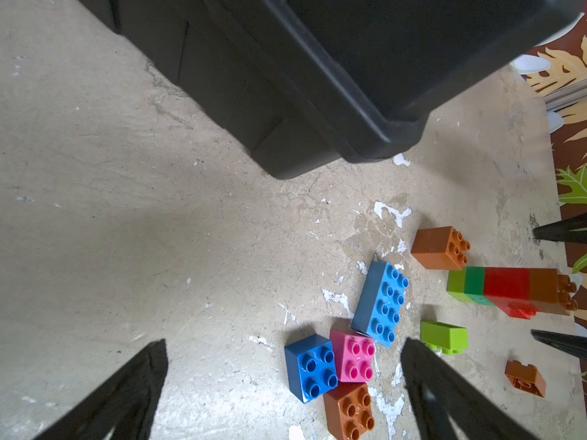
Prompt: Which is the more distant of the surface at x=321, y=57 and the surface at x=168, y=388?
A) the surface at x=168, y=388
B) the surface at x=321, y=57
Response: A

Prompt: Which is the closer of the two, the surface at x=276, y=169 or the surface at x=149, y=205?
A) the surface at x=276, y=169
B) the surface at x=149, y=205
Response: B

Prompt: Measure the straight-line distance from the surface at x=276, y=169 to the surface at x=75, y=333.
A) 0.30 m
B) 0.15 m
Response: B

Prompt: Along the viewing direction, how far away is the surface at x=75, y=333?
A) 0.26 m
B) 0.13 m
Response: B

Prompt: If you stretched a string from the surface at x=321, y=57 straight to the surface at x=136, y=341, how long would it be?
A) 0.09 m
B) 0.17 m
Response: B

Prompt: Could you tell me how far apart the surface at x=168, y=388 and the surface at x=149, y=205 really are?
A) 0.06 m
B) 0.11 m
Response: B

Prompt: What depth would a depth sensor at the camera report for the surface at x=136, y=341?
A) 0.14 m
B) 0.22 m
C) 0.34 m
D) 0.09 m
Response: A

